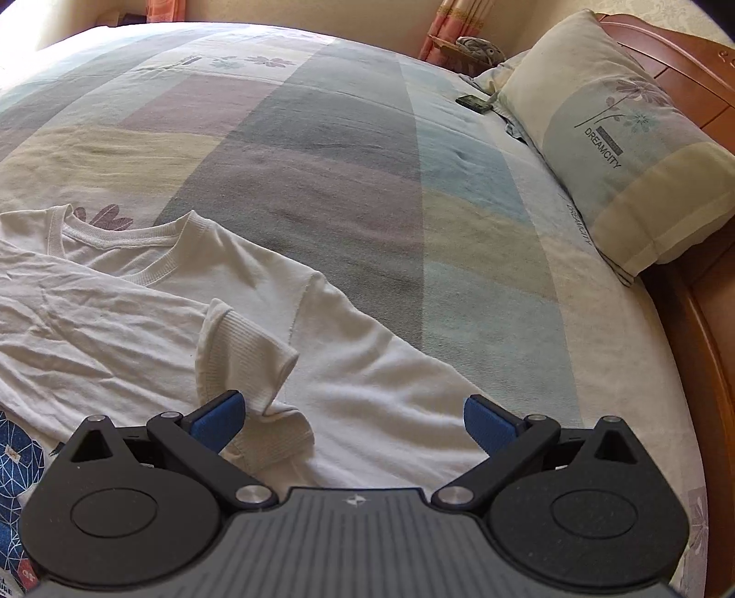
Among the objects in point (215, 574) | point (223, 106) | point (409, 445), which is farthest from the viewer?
point (223, 106)

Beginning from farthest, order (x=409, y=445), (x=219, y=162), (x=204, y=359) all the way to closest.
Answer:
(x=219, y=162) > (x=409, y=445) > (x=204, y=359)

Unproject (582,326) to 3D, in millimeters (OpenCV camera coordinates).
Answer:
(259, 12, 329)

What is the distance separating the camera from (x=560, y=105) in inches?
19.41

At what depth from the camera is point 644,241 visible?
38.2 centimetres

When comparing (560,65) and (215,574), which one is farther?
(560,65)

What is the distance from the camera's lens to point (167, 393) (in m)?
0.180

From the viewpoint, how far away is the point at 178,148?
316 millimetres

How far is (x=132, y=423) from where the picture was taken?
164mm

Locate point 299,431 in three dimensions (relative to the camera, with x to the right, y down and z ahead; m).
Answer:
(-0.029, 0.059, 0.168)

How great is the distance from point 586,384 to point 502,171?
369 millimetres

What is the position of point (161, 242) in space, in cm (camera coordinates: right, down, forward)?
(-15.7, -6.0, 24.2)

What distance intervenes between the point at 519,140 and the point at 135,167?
782 millimetres

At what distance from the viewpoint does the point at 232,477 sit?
0.060 meters

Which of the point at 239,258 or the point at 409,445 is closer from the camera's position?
the point at 409,445

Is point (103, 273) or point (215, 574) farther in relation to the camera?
point (103, 273)

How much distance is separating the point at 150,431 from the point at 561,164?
716mm

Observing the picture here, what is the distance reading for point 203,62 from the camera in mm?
499

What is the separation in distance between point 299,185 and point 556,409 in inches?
12.66

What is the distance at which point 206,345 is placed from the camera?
143 millimetres

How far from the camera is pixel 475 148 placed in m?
0.519

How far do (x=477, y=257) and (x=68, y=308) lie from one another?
37.3cm

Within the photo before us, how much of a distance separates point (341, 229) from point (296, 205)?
0.048 meters
